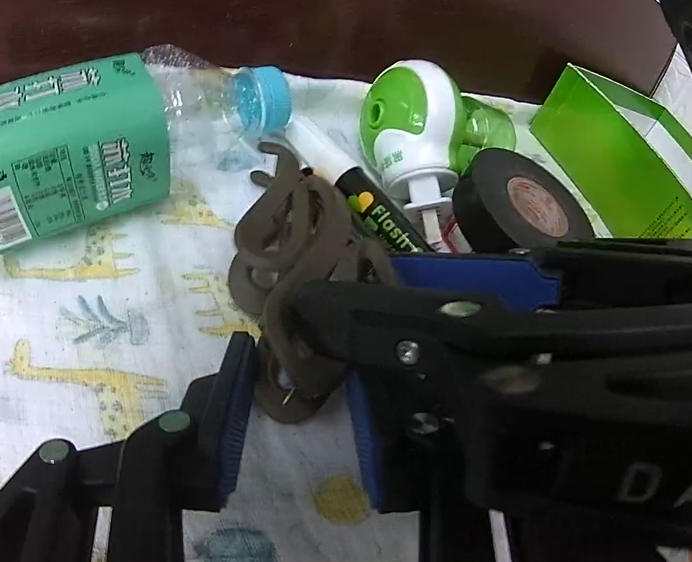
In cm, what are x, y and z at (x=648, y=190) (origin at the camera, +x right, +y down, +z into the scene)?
(20.9, -5.5, 21.6)

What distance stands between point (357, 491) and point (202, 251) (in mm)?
101

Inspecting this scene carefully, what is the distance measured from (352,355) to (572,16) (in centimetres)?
30.3

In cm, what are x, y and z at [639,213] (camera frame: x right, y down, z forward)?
(20.8, -4.0, 22.7)

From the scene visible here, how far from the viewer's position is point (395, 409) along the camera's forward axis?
85mm

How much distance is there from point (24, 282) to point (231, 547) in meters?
0.114

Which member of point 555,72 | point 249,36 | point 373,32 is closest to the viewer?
point 249,36

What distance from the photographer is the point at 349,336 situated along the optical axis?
0.090 m

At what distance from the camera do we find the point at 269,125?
0.543 feet

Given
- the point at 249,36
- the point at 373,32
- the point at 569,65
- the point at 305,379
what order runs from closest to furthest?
the point at 305,379 < the point at 249,36 < the point at 373,32 < the point at 569,65

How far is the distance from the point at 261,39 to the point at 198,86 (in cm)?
5.9

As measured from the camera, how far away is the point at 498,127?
0.191 m

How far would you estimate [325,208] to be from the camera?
129mm

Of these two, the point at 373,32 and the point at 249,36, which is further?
the point at 373,32

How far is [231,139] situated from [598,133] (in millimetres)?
253

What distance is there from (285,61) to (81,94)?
114 millimetres

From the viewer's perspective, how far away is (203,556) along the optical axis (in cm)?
9.0

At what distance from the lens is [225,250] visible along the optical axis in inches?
5.90

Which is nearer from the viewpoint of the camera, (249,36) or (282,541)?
(282,541)

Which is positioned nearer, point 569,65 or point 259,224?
point 259,224

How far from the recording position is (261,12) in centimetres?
15.7

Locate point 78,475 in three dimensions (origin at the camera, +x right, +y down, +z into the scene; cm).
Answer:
(-5.5, 4.3, 6.5)

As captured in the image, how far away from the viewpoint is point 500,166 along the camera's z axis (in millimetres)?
175
